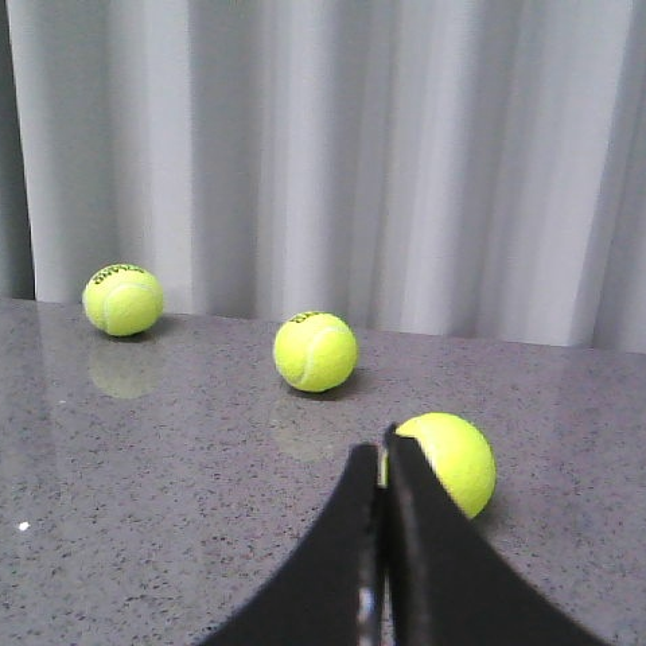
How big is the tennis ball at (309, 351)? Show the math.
True span ≈ 6.7 cm
Endpoints: (273, 351), (357, 351)
Apparent span = 357 - 273 = 84 px
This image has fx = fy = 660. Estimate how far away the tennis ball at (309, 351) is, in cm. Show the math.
Depth = focal length × true span / apparent span = 660 × 6.7 / 84 = 52.6 cm
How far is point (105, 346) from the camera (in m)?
0.60
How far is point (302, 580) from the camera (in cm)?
7.3
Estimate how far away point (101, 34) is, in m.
0.63
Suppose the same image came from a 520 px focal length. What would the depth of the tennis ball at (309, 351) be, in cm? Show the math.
Depth = focal length × true span / apparent span = 520 × 6.7 / 84 = 41.5 cm
